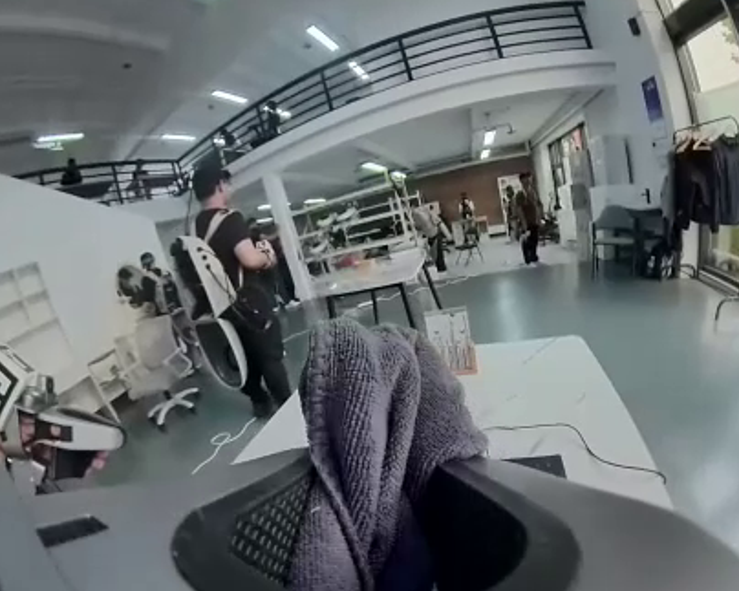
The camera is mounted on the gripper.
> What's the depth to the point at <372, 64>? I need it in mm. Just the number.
3331
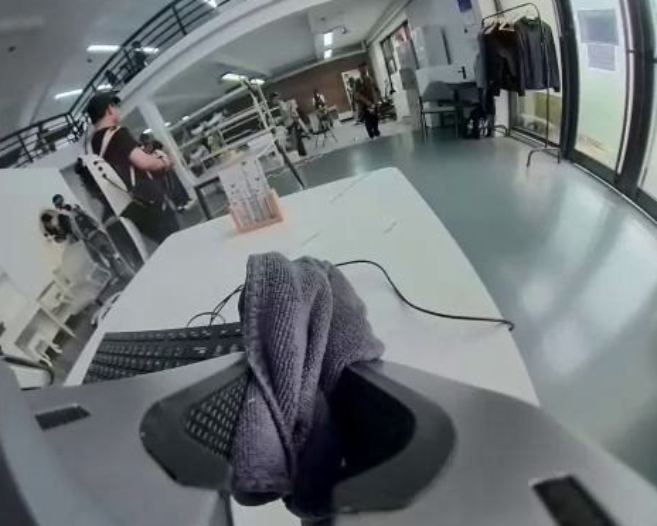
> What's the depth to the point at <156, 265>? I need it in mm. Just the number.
445
